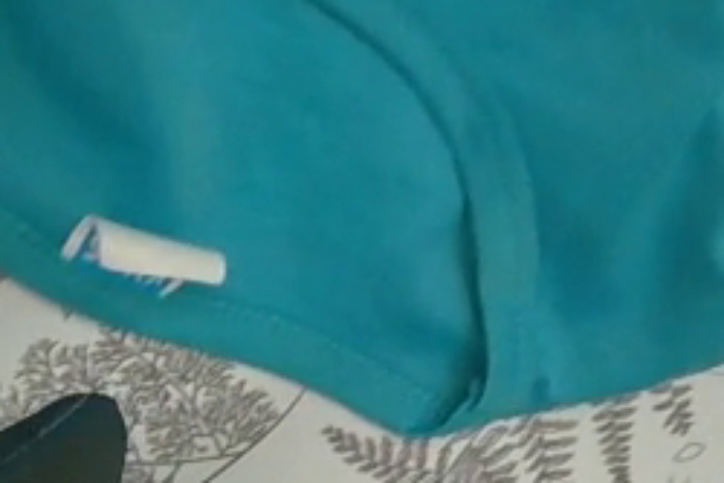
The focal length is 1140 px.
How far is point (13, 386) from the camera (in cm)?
23.2
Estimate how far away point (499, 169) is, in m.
0.248
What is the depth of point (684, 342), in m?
0.276
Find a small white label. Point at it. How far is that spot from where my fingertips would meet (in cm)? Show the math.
Where the fingertips would meet: pixel (424, 422), depth ≈ 14.9 cm
Small white label: pixel (143, 258), depth ≈ 22.0 cm
Forward = object depth − fingertip depth = 22.0 − 14.9 = 7.1 cm
Right of the fingertips ≈ -5.5 cm
Down from the fingertips ≈ -2.3 cm
Distance = √(forward² + right² + down²) = √(7.1² + (-5.5)² + (-2.3)²) = 9.3 cm
